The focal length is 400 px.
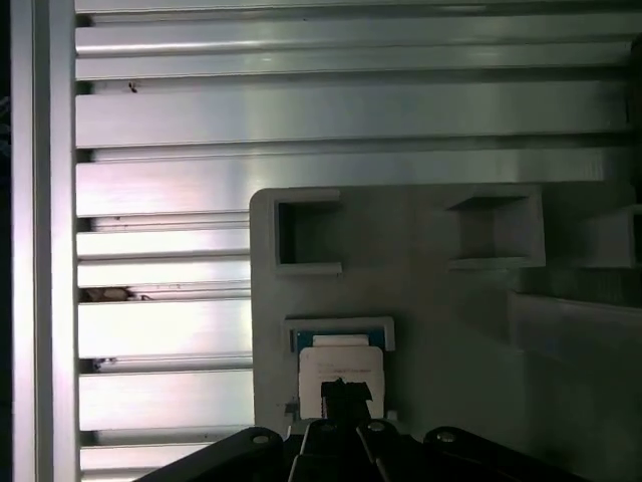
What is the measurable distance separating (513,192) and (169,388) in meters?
0.207

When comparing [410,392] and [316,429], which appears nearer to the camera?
[316,429]

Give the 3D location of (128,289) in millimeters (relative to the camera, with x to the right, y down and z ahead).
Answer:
(-110, 25, 225)

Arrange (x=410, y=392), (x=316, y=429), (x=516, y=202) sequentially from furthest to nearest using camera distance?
(x=410, y=392) → (x=516, y=202) → (x=316, y=429)

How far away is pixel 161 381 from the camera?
0.724 feet

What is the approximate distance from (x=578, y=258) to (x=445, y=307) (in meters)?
0.076

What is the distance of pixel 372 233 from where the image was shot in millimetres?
219

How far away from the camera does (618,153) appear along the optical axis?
227 mm

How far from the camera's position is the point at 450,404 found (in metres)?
0.216

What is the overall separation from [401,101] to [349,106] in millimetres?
30

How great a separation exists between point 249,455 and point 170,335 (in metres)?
0.140

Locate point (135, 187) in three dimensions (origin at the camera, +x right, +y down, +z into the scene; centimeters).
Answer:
(-10.6, -3.3, 22.5)

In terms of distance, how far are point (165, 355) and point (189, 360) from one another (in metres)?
0.014

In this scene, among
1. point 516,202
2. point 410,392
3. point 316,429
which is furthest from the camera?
point 410,392

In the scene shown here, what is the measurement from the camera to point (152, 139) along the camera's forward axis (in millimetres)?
226

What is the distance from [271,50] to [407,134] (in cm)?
9.3

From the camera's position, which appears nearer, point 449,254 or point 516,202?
point 516,202

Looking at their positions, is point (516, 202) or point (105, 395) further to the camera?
point (105, 395)

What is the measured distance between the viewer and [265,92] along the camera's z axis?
0.747 feet

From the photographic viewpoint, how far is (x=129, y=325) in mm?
222

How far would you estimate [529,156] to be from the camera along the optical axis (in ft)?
0.744

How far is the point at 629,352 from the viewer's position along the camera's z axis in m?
0.136

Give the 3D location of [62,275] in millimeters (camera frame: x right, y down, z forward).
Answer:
(-146, 17, 223)
